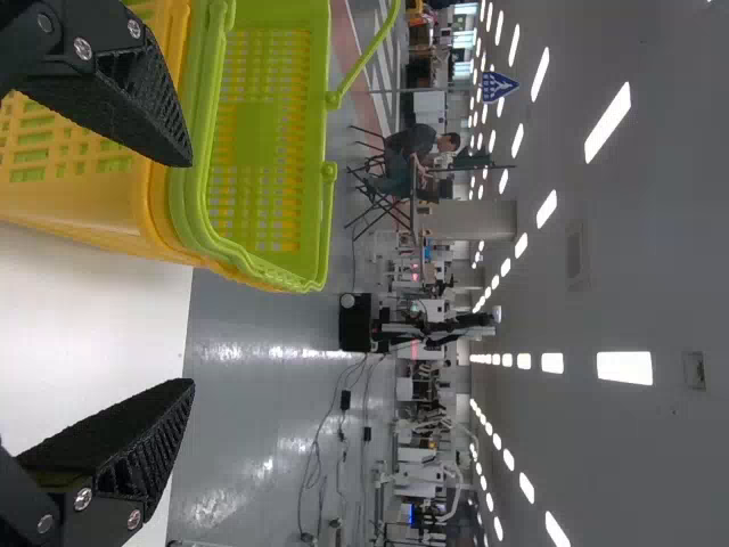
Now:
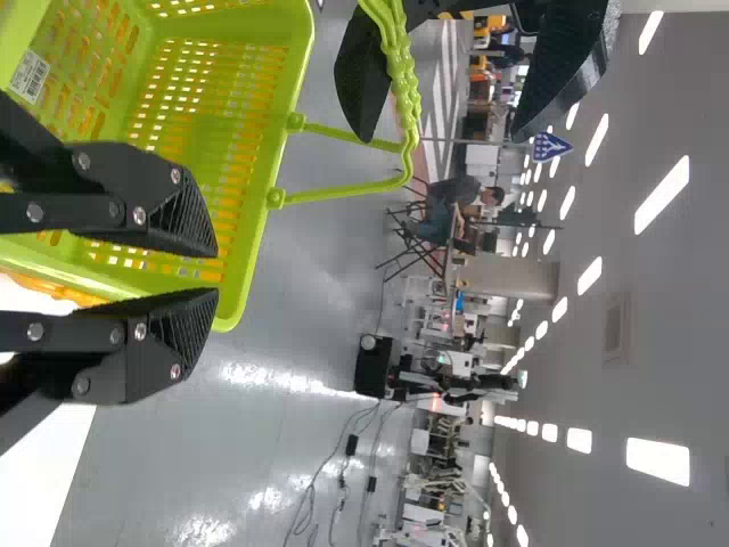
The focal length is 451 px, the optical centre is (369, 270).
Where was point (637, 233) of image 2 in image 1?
[588, 160]
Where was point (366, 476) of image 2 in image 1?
[361, 428]
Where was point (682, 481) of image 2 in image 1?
[646, 381]
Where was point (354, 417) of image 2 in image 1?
[344, 374]
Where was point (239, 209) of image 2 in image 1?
[300, 182]
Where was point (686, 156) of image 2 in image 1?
[627, 83]
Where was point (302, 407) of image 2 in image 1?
[296, 371]
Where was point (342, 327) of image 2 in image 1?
[321, 290]
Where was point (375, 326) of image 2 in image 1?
[351, 285]
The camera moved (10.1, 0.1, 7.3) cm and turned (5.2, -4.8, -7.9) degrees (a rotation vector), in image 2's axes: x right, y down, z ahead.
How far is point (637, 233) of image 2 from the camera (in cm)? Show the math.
Match in image 1: (588, 160)
Lens distortion: small
Without the rotation = (588, 160) rotated by (-5.2, 4.8, 7.9) degrees = (644, 233)
Disparity in x = 644 − 637 = 7 px, too small to triangulate
Estimated depth ≈ 485.1 cm
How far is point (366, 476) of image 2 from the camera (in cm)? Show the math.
Match in image 1: (361, 428)
Lens distortion: small
Without the rotation = (361, 428) rotated by (-5.2, 4.8, 7.9) degrees = (374, 475)
Disparity in x = 374 − 366 = 8 px, too small to triangulate
Estimated depth ≈ 541.9 cm
